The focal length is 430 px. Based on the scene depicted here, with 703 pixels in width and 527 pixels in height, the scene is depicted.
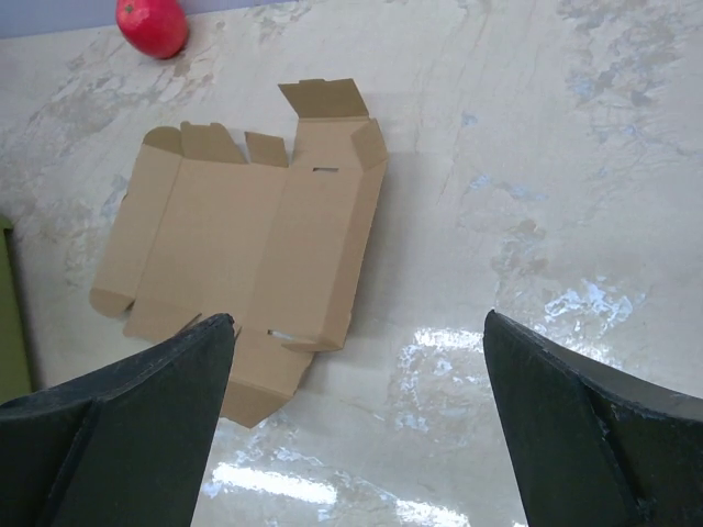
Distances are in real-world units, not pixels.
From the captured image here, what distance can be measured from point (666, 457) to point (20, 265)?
2.184 feet

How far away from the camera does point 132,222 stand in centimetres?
50.2

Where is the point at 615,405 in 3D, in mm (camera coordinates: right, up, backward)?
(43, -23, -72)

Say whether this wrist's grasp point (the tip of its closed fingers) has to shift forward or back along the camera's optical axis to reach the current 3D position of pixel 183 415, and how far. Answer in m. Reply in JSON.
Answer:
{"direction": "back", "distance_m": 0.042}

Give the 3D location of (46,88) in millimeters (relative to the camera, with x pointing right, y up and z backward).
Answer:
(-444, 257, -604)

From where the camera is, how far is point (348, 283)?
379mm

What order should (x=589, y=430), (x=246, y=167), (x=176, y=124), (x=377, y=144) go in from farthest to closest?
(x=176, y=124), (x=246, y=167), (x=377, y=144), (x=589, y=430)

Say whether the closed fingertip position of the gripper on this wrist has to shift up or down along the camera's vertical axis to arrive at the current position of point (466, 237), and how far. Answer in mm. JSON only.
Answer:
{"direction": "up", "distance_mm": 48}

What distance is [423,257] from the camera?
40.8cm

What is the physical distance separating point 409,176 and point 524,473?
0.353 meters

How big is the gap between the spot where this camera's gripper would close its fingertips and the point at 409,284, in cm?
26.0

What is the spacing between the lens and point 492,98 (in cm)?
43.1

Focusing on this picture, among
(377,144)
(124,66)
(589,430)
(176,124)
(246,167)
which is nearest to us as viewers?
(589,430)

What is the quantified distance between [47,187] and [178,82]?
0.219 metres

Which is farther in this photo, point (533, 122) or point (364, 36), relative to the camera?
point (364, 36)

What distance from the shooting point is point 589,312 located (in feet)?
1.185

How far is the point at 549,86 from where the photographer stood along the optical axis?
42.0 centimetres

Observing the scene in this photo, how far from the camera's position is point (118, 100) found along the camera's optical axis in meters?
0.563

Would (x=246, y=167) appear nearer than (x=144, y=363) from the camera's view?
No

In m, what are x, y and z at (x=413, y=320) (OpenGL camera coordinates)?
(0.049, -0.046, -0.396)

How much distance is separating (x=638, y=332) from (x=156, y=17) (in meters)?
0.604

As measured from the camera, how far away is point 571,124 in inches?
15.94

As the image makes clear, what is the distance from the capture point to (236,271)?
454 mm

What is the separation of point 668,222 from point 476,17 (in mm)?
286

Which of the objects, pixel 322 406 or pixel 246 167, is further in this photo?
pixel 246 167

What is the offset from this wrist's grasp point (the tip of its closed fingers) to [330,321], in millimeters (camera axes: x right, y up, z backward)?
(-26, -29, -248)

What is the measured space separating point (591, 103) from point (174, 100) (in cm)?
47.5
